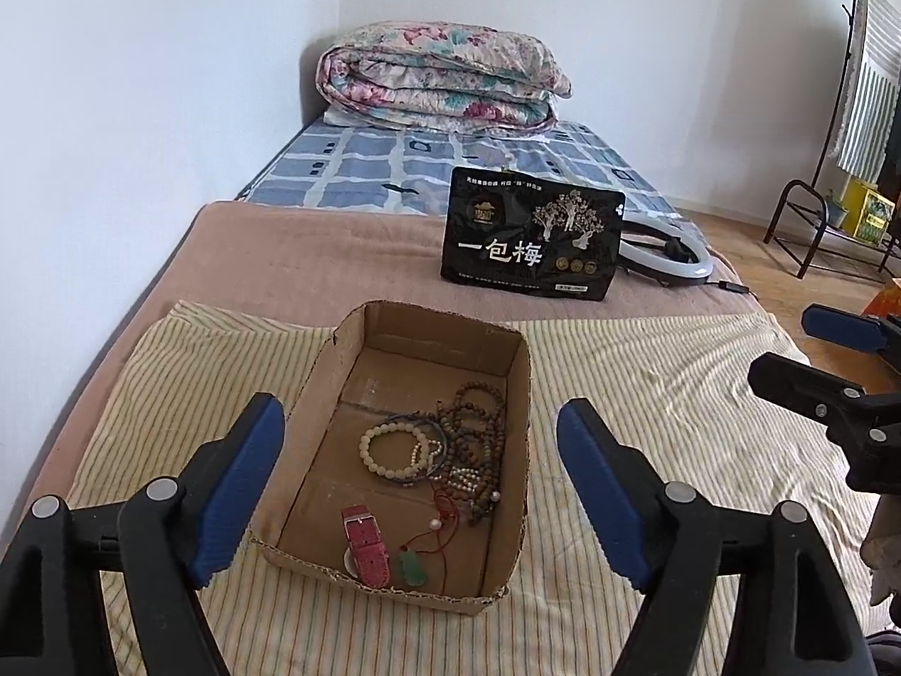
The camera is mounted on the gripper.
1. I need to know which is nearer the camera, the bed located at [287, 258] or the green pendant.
the green pendant
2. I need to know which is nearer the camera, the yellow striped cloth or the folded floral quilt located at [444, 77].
the yellow striped cloth
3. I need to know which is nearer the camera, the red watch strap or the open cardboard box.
the red watch strap
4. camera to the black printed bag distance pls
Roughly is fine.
roughly 0.55 m
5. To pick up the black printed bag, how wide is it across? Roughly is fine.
roughly 0.15 m
